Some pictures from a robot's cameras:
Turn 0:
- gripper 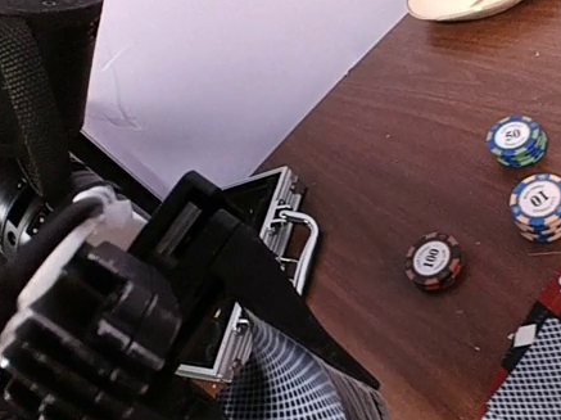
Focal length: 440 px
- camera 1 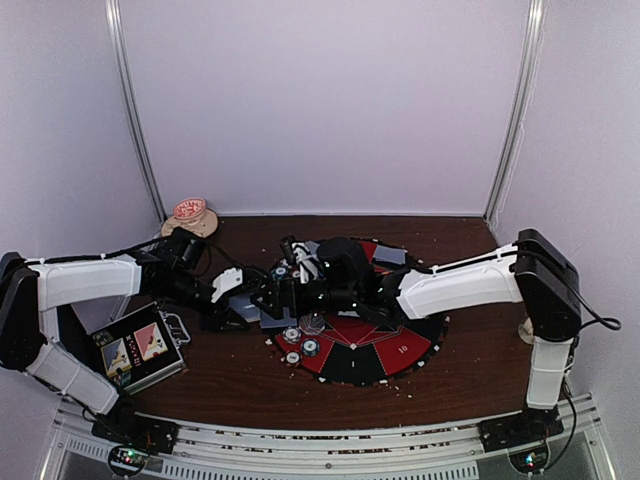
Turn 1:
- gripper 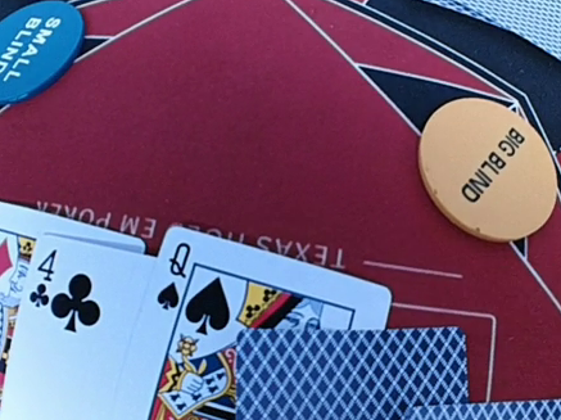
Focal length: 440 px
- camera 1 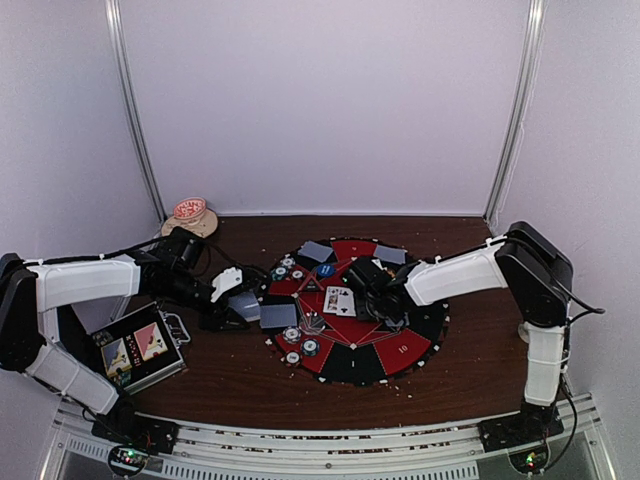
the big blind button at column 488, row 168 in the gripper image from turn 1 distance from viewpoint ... 122 millimeters
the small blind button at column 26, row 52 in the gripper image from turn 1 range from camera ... 135 millimeters
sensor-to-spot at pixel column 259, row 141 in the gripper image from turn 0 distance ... 585 millimeters
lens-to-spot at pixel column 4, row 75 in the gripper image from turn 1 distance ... 132 millimeters
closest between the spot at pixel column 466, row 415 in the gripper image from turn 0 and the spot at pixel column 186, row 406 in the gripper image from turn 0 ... the spot at pixel column 186, row 406 in the gripper image from turn 0
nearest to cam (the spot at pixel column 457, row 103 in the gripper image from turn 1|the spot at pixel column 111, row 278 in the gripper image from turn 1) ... the spot at pixel column 111, row 278 in the gripper image from turn 1
